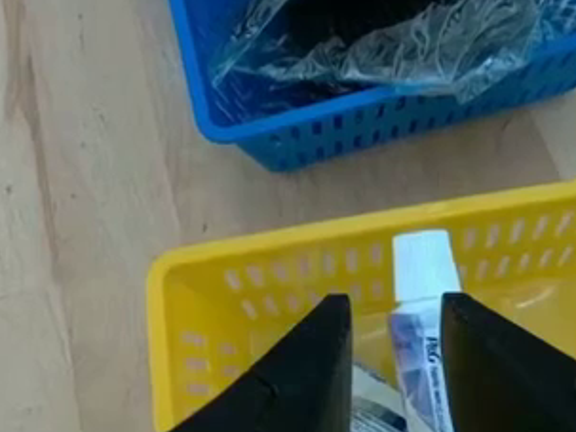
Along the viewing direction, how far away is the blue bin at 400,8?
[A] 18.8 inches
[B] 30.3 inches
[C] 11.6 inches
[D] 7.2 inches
[D]

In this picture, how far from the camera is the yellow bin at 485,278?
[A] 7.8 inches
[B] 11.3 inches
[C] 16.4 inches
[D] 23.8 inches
[A]

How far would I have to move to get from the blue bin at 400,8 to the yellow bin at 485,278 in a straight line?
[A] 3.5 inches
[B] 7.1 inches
[A]

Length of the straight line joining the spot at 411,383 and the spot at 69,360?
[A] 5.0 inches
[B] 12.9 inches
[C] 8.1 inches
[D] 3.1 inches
[A]

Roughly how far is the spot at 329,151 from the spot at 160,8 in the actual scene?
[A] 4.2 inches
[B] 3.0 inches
[A]

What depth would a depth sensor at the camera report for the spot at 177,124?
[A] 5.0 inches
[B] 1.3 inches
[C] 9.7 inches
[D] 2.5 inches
[C]

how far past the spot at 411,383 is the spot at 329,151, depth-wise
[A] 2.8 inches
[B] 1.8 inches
[A]

